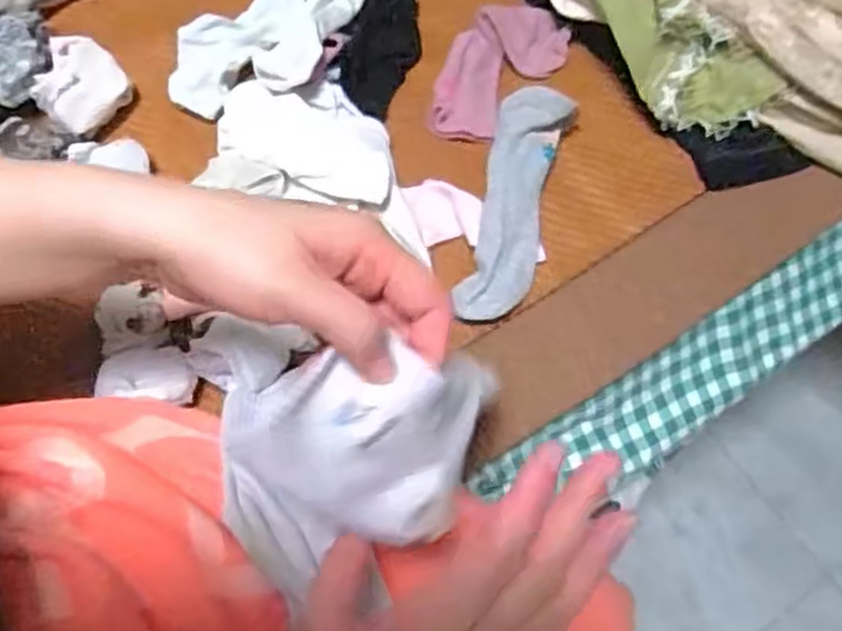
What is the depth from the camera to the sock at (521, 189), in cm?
57.0
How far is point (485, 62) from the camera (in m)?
0.622
